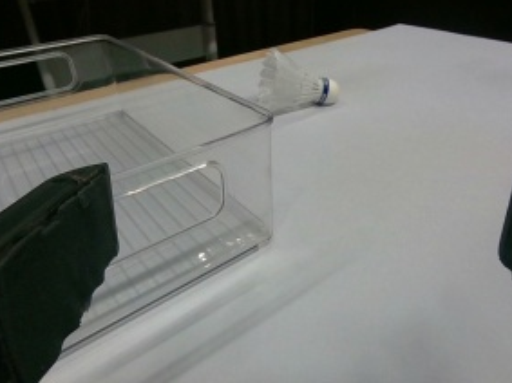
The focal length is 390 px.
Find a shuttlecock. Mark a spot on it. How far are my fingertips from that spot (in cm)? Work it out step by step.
Where the fingertips would meet: pixel (304, 192), depth: about 11.4 cm
Shuttlecock: pixel (293, 85), depth: about 37.6 cm
Ahead = object depth - fingertip depth = 37.6 - 11.4 = 26.2 cm
Right of the fingertips: about 1.2 cm
Down from the fingertips: about -8.5 cm
Distance = sqrt(ahead^2 + right^2 + down^2) = sqrt(26.2^2 + 1.2^2 + (-8.5)^2) = 27.6 cm
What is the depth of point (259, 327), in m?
0.183
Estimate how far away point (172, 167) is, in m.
0.170
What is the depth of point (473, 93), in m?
0.427
